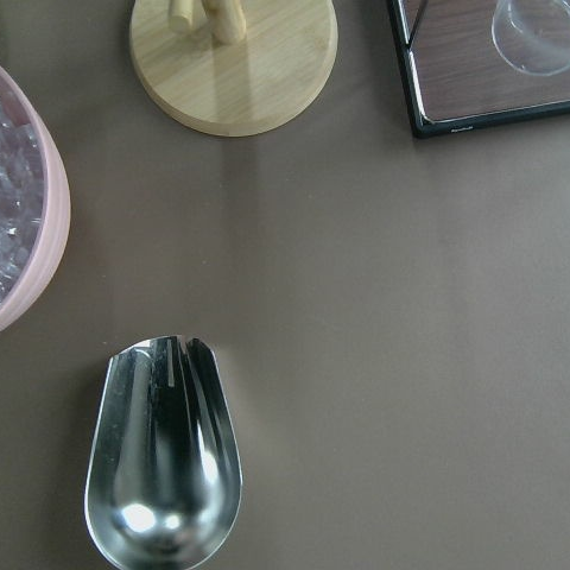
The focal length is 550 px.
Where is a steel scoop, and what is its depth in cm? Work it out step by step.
Pixel: (163, 483)
Opposite edges: (92, 453), (236, 453)
Apparent size = 236 − 92 = 144 px
Physical size ≈ 9.3 cm
Distance = focal length × physical size / apparent size = 550 × 9.3 / 144 = 35.5 cm
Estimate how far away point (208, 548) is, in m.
0.341
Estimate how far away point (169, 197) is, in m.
0.402
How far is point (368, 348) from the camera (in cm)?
39.4
